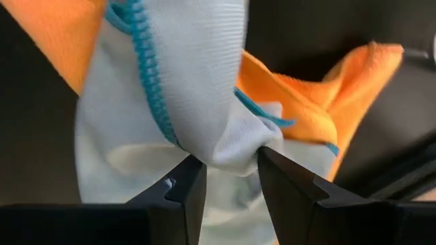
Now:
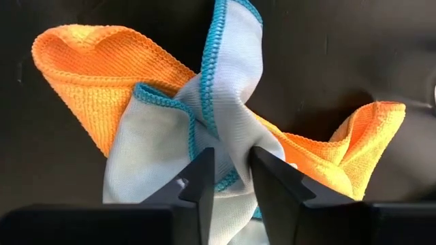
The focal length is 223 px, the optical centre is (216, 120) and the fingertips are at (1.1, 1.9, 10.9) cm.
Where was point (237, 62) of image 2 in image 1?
out of view
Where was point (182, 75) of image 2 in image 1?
out of view
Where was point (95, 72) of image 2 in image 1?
out of view
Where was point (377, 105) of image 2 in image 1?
[374, 46]
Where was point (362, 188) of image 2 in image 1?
[347, 138]
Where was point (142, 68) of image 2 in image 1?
out of view
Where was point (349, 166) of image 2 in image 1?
[337, 112]
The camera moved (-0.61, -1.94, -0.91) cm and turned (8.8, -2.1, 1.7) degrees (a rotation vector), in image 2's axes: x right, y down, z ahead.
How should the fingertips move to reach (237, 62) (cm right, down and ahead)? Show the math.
Match in image 1: out of view, so can't triangulate
Estimated depth ≈ 10.3 cm
Right of the camera = (x - centre x) × depth / focal length = (237 - 216) × 10.3 / 223 = 1.0 cm
Down from the camera = (y - centre y) × depth / focal length = (62 - 120) × 10.3 / 223 = -2.7 cm
Offset = (right, down, depth) - fingertips = (1.0, -2.7, 10.3) - (1.1, 1.9, 10.9) = (-0.1, -4.6, -0.6) cm
Would closing now pinch that exact spot? no
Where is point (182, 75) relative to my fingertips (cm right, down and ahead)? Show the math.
Match in image 1: out of view, so can't triangulate
Estimated depth ≈ 12.6 cm
Right of the camera = (x - centre x) × depth / focal length = (182 - 216) × 12.6 / 223 = -1.9 cm
Down from the camera = (y - centre y) × depth / focal length = (75 - 120) × 12.6 / 223 = -2.5 cm
Offset = (right, down, depth) - fingertips = (-1.9, -2.5, 12.6) - (1.1, 1.9, 10.9) = (-3.0, -4.4, 1.7) cm
Would closing now pinch that exact spot? no
